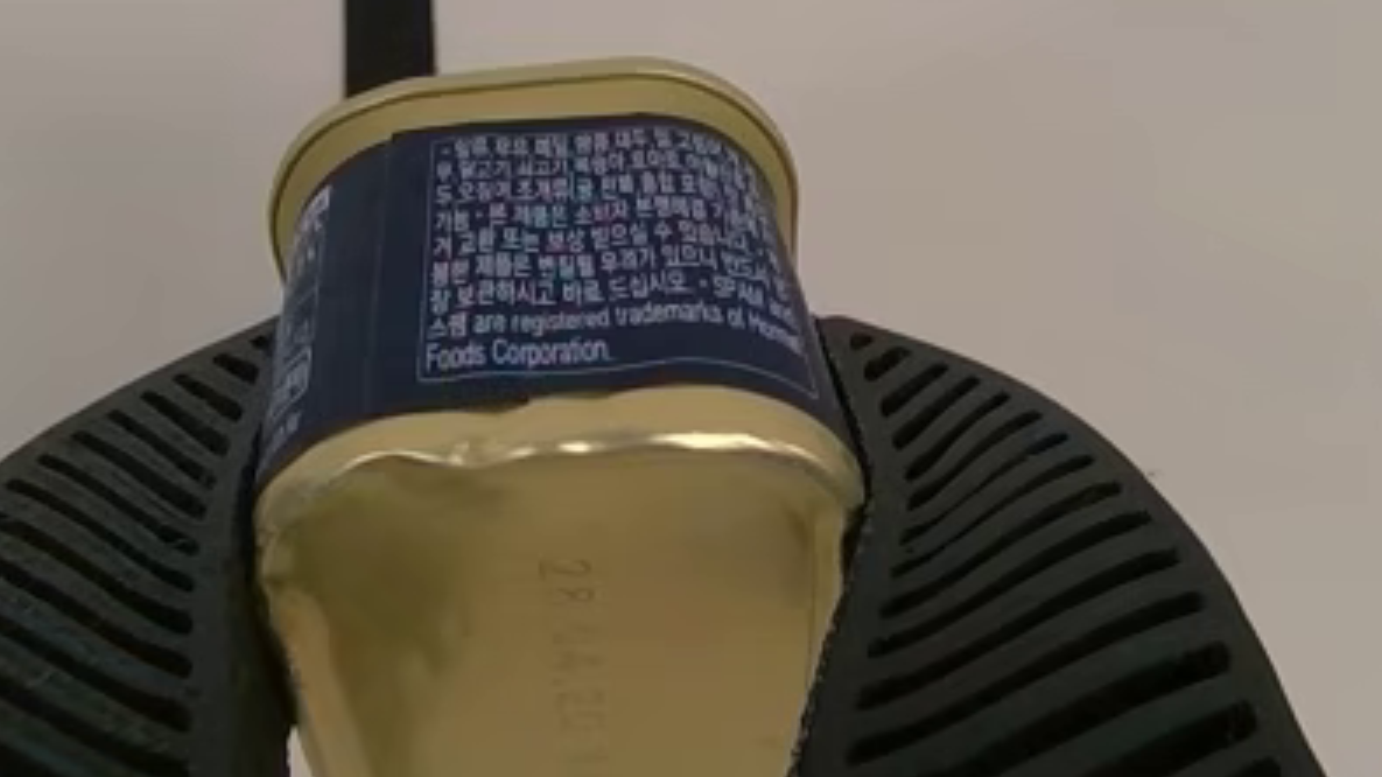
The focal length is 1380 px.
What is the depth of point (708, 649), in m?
0.103
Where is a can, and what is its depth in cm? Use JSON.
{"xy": [561, 470], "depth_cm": 9.2}
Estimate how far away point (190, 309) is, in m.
0.326
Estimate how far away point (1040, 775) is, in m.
0.075
